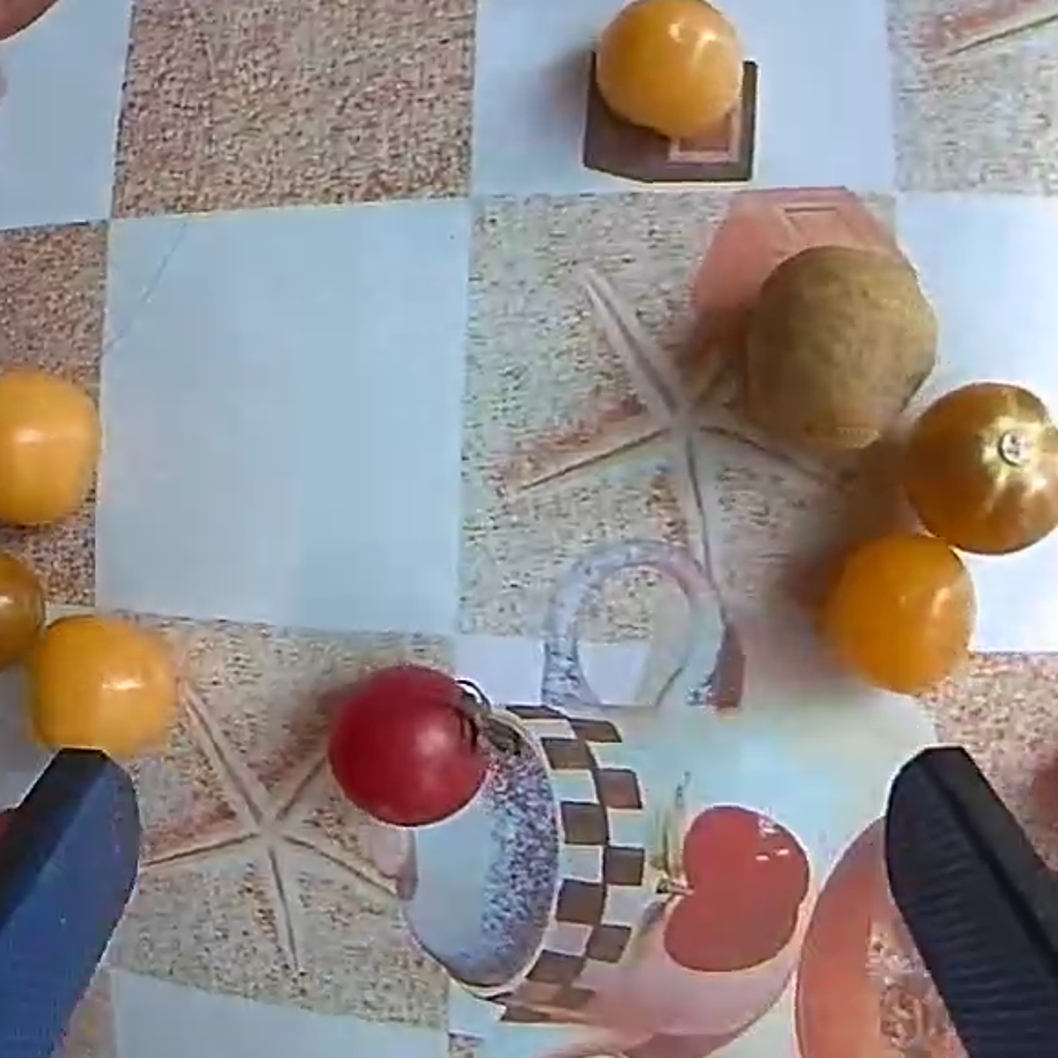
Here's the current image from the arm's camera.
> To get to the red tomato at (409,745), must the brown fruit at (840,347) move right or left in the picture?
left
> Is the brown fruit at (840,347) wider than 1 cm across?
yep
> Does the red tomato at (409,745) span less than 1 cm in width?
nope
